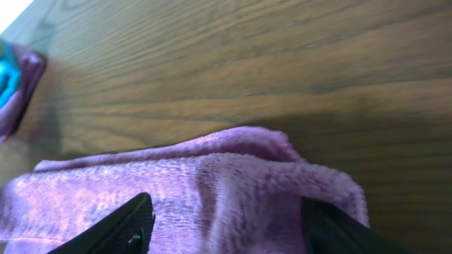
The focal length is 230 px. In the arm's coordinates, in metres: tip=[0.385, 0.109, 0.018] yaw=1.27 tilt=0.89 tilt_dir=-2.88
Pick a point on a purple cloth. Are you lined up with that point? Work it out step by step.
Purple cloth: at (30, 61)
Spot straight below the gripper: (234, 208)
Offset right in the picture ≈ -0.350 m
Offset up in the picture ≈ 0.195 m
Picture right, in the arm's axes = (cos(yaw), sin(yaw)) = (cos(1.27), sin(1.27)) = (0.296, 0.955)
Picture up, in the arm's axes = (-sin(yaw), cos(yaw)) = (-0.955, 0.296)
Move = offset right * picture right + offset up * picture up = -0.350 * (0.296, 0.955) + 0.195 * (-0.955, 0.296) = (-0.290, -0.277) m
Goal = tip + move = (0.385, 0.109) + (-0.290, -0.277) = (0.095, -0.168) m
Distance to move = sqrt((-0.290)^2 + (-0.277)^2) = 0.401 m
Lined up (within 0.02 m)? 0.401 >= 0.02, so no
